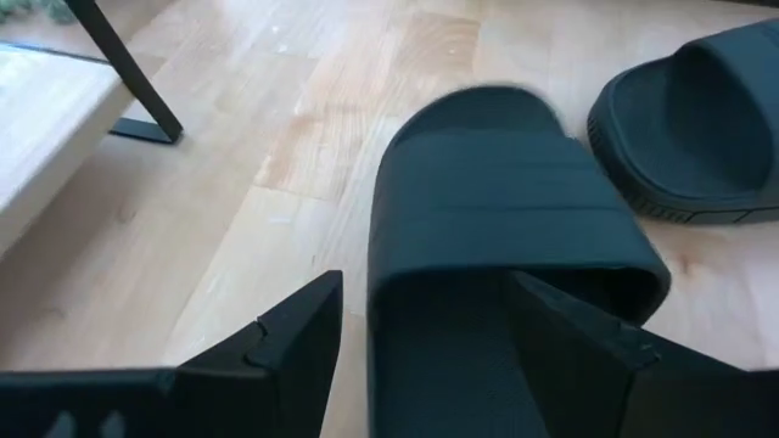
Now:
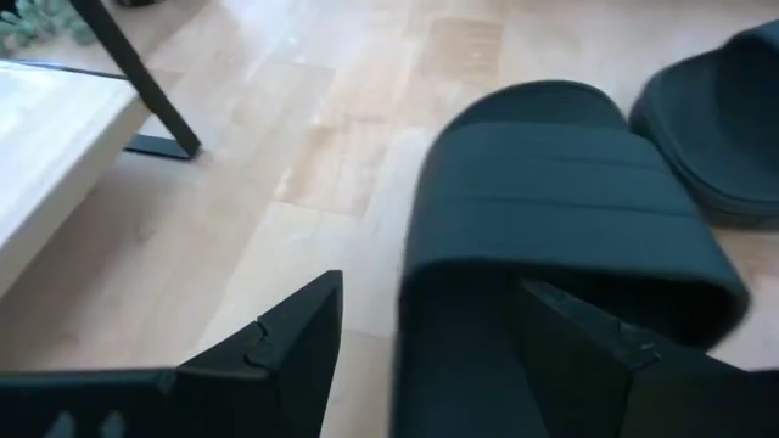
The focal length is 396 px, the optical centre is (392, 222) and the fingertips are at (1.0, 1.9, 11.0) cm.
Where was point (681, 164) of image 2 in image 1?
[629, 164]
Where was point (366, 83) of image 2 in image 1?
[347, 74]
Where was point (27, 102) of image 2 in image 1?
[10, 84]
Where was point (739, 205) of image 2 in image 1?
[678, 201]
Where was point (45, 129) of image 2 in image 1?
[30, 111]
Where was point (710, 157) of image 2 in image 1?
[656, 157]
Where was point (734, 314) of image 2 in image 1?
[659, 293]
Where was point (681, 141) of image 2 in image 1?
[631, 142]
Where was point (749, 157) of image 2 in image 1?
[690, 158]
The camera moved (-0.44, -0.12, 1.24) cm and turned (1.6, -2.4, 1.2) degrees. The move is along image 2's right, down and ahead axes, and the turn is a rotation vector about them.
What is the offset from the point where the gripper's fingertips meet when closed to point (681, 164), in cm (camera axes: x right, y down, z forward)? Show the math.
In image 1: (629, 164)
Lens distortion: small
With the camera's turn undone = (629, 164) rotated by (-1.6, 2.4, -1.2) degrees = (650, 169)
Disparity in x = 650 - 681 = -31 px
Pixels from centre = 650 - 392 = 258 px
Depth = (focal length * move right - pixels from centre * move ahead) / disparity = (396 * (-0.44) - 258 * 1.24) / (-31) = (-174.24 - 319.92) / (-31) = -494.16 / (-31) = 15.9 cm
Right of the camera = (x - centre x) * depth / focal length = (681 - 392) * 15.9 / 396 = 11.6 cm
Down from the camera = (y - centre y) * depth / focal length = (164 - 222) * 15.9 / 396 = -2.3 cm
From the fingertips = (right, down, depth) - fingertips = (11.6, -2.3, 15.9) - (1.0, 1.9, 11.0) = (10.6, -4.2, 4.9) cm
Is that point where the fingertips would close? no
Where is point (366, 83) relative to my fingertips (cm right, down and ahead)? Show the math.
In image 1: (347, 74)
Lens distortion: small
With the camera's turn undone = (347, 74) rotated by (-1.6, 2.4, -1.2) degrees = (361, 88)
Disparity in x = 361 - 366 = -5 px, too small to triangulate
Depth: about 23.7 cm
Right of the camera = (x - centre x) * depth / focal length = (366 - 392) * 23.7 / 396 = -1.6 cm
Down from the camera = (y - centre y) * depth / focal length = (83 - 222) * 23.7 / 396 = -8.3 cm
From the fingertips = (right, down, depth) - fingertips = (-1.6, -8.3, 23.7) - (1.0, 1.9, 11.0) = (-2.6, -10.2, 12.7) cm
Is that point where the fingertips would close? no
